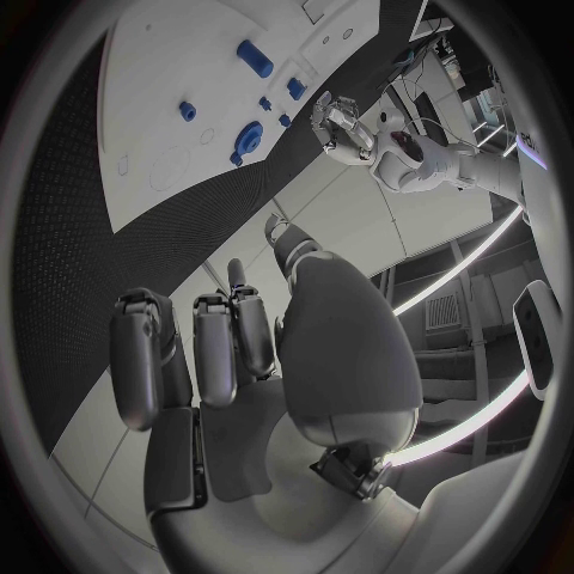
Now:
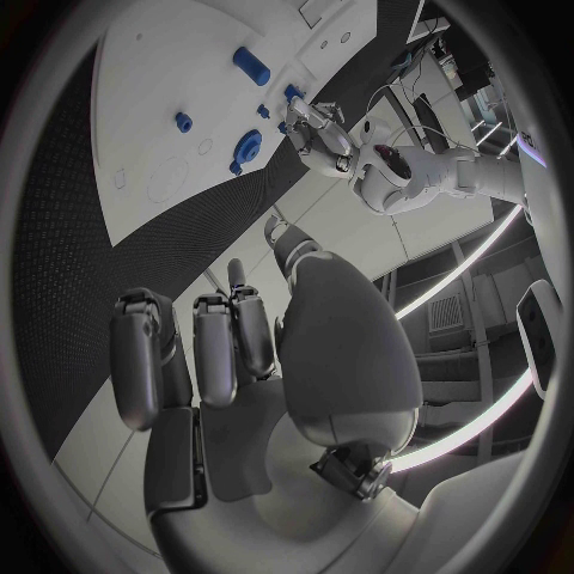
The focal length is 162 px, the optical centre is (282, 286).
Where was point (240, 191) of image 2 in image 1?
[241, 183]
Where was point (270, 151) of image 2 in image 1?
[271, 143]
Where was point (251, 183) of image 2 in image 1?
[251, 175]
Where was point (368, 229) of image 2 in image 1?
[367, 224]
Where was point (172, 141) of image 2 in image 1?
[176, 130]
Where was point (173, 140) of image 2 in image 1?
[177, 129]
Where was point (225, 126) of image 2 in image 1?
[227, 116]
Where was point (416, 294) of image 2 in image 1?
[414, 292]
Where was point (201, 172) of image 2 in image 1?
[203, 162]
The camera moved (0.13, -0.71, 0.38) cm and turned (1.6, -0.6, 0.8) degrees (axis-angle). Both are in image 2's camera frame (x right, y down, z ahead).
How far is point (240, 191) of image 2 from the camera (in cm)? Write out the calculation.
In image 1: (241, 183)
Lens distortion: too large to triangulate
Depth: about 44.5 cm
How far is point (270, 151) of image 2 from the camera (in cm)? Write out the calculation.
In image 1: (271, 143)
Lens distortion: too large to triangulate
Depth: about 36.4 cm
